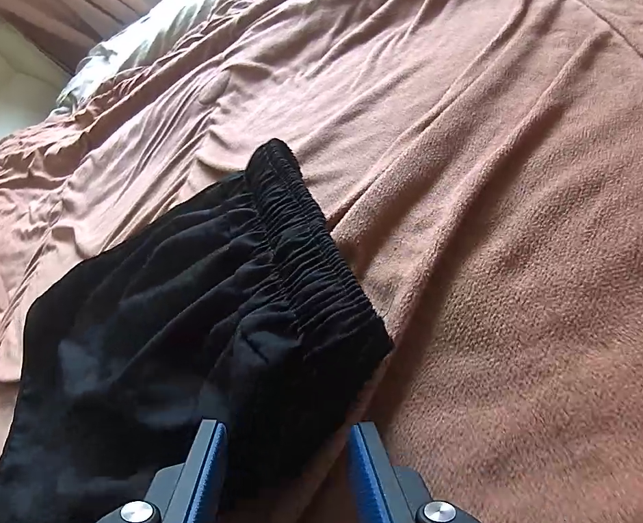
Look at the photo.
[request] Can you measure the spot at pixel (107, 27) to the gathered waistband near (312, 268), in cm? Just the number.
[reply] 143.5
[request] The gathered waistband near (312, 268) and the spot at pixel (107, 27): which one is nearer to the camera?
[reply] gathered waistband near (312, 268)
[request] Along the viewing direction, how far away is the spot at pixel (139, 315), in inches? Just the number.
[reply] 6.8
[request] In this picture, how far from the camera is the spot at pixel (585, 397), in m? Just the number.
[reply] 0.117
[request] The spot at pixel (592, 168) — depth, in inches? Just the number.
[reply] 6.3
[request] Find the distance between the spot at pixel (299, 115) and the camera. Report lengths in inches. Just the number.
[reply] 13.1
